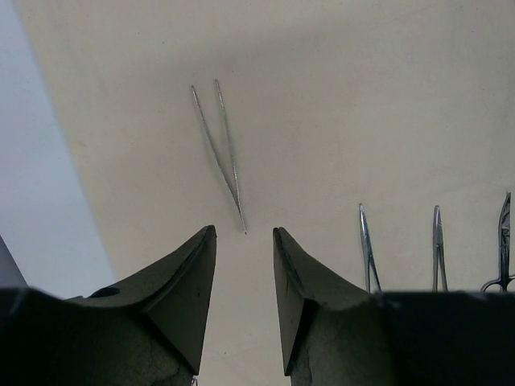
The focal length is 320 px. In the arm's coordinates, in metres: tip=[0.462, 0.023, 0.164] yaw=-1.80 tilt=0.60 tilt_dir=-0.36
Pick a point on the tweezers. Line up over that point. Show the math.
Tweezers: at (235, 192)
Going straight down, the gripper lands at: (239, 169)
Error right in the image ≈ -0.004 m
Error up in the image ≈ -0.022 m
Image right, in the arm's axes = (cos(yaw), sin(yaw)) = (cos(-1.80), sin(-1.80)) = (-0.227, -0.974)
Image up, in the arm's axes = (-sin(yaw), cos(yaw)) = (0.974, -0.227)
Move = error right · image right + error up · image up = -0.004 · (-0.227, -0.974) + (-0.022) · (0.974, -0.227) = (-0.021, 0.009) m
New position = tip + move = (0.462, 0.023) + (-0.021, 0.009) = (0.441, 0.032) m
Length of the move = √((-0.021)² + 0.009²) = 0.023 m
Already lined up (within 0.02 m)? 0.023 ≥ 0.02, so no
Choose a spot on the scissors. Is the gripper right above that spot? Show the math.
Scissors: at (503, 281)
Going straight down, the gripper lands at: (239, 169)
Error right in the image ≈ 0.295 m
Error up in the image ≈ -0.132 m
Image right, in the arm's axes = (cos(yaw), sin(yaw)) = (cos(-1.80), sin(-1.80)) = (-0.227, -0.974)
Image up, in the arm's axes = (-sin(yaw), cos(yaw)) = (0.974, -0.227)
Move = error right · image right + error up · image up = 0.295 · (-0.227, -0.974) + (-0.132) · (0.974, -0.227) = (-0.196, -0.257) m
New position = tip + move = (0.462, 0.023) + (-0.196, -0.257) = (0.266, -0.234) m
Length of the move = √((-0.196)² + (-0.257)²) = 0.323 m
Lined up (within 0.02 m)? 0.323 ≥ 0.02, so no
